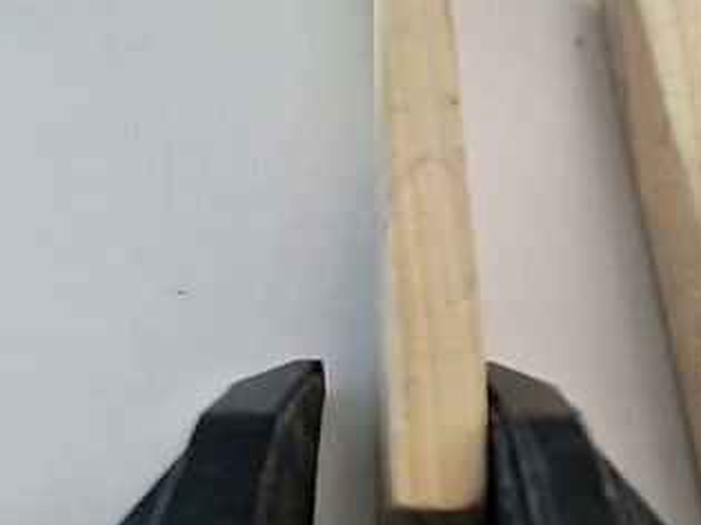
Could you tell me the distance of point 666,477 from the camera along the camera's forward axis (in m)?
0.092

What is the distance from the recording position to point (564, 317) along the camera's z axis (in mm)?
106

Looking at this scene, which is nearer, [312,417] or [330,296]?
[312,417]

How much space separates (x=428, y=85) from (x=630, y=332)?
0.050 metres

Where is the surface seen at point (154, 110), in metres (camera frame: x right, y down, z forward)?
(-0.036, -0.027, 0.126)

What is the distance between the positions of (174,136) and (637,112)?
3.17 inches

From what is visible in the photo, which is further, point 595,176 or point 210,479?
point 595,176

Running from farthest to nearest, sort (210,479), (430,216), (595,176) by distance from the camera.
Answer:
(595,176) → (430,216) → (210,479)

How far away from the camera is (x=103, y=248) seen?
11.1 centimetres

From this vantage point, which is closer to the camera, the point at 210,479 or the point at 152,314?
the point at 210,479

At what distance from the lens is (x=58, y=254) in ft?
0.363

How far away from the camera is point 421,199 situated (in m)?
0.093

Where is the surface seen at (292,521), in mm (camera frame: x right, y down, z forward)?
(-6, 28, 70)

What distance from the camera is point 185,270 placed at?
0.356 ft

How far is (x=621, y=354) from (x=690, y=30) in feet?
0.168

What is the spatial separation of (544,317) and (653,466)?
0.027 m

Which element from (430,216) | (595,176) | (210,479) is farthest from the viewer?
(595,176)

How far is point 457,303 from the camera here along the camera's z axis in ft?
0.273

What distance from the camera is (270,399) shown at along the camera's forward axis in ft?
0.239

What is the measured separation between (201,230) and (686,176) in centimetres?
7.4

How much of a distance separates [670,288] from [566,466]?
4.5cm

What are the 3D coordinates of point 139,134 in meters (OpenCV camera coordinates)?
(-0.038, -0.023, 0.123)

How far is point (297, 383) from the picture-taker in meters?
0.077
